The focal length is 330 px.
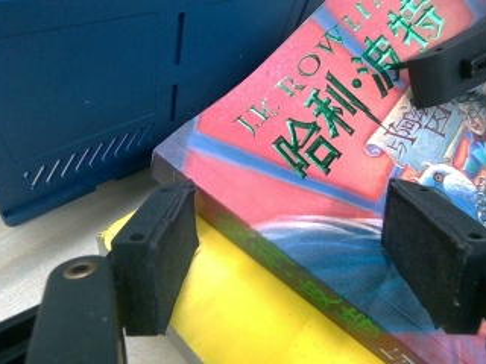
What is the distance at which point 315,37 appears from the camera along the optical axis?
0.14 m

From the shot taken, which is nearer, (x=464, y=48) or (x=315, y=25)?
(x=464, y=48)

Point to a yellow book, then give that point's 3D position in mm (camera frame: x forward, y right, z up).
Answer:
(255, 311), at (98, 4, -39)

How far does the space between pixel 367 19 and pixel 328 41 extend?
0.081ft

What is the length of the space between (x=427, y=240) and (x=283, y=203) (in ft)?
0.12

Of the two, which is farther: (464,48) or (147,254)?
(464,48)

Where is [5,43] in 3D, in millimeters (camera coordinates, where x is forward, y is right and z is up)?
(98, -69, 40)

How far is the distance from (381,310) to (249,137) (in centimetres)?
6.1

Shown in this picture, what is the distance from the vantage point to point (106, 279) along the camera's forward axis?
6.2cm

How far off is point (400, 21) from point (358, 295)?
5.27 inches

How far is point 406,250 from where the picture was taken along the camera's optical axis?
0.08 m

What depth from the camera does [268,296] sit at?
91 millimetres

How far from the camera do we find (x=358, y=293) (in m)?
0.08

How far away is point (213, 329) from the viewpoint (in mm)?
93

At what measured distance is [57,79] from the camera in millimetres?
117

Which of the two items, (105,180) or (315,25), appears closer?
(315,25)

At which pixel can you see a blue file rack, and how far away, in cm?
(50,91), 11.9 cm

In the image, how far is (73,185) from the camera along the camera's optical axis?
0.531 ft

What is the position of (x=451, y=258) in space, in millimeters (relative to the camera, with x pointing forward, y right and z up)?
(63, 41, -15)
